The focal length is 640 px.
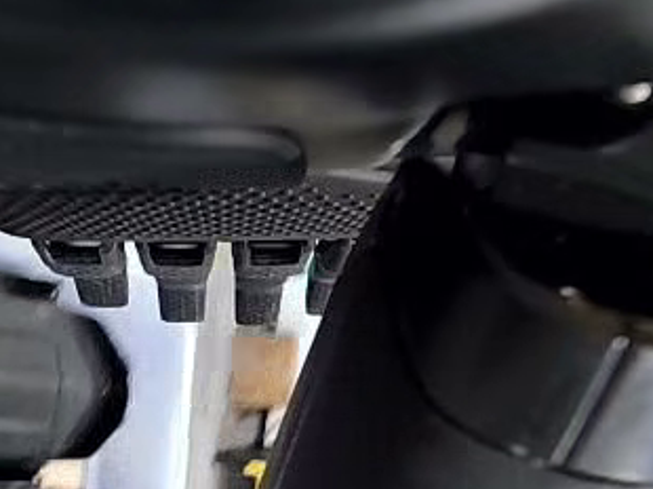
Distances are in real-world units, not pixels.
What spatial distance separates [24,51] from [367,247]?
3.2cm

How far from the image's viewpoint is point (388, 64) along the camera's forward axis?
5.3cm

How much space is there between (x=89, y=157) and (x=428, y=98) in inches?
1.19

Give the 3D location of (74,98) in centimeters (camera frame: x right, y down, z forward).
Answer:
(-2.1, -1.2, 5.4)

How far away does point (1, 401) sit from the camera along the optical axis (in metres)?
0.336

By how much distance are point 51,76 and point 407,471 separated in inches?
1.69

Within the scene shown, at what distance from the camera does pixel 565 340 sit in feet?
0.151

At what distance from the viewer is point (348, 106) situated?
56 mm

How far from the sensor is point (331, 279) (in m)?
0.146

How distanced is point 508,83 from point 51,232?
6.3cm

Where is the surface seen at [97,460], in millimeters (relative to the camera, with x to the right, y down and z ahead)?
(-189, 178, 489)

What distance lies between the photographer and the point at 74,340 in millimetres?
405

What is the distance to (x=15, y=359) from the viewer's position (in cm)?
34.6

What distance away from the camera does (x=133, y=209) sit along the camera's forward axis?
8.2 centimetres

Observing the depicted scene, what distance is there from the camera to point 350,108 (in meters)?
0.056

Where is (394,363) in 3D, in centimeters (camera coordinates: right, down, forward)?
(0.5, 0.9, 5.0)

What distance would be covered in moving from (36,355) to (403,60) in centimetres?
37.1

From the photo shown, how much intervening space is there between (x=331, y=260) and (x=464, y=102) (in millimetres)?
84
